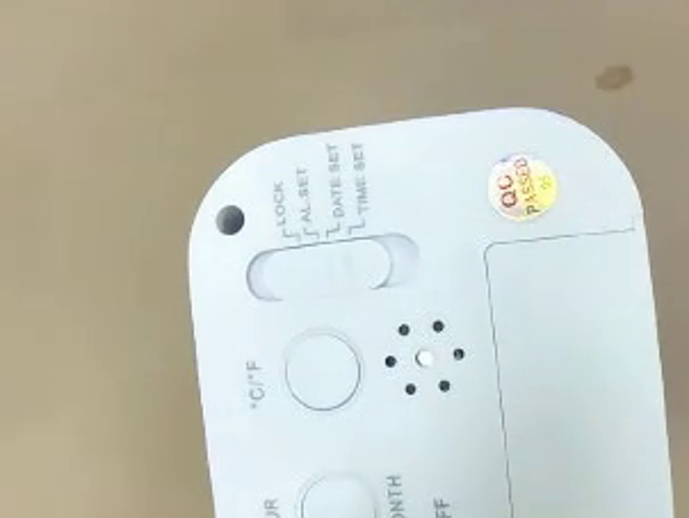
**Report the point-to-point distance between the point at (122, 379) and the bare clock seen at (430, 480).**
roughly 30.3 centimeters

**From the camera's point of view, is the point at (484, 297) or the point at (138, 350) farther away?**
the point at (138, 350)

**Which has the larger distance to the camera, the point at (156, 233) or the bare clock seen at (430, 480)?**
the point at (156, 233)

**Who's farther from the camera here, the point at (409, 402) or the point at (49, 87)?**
the point at (49, 87)

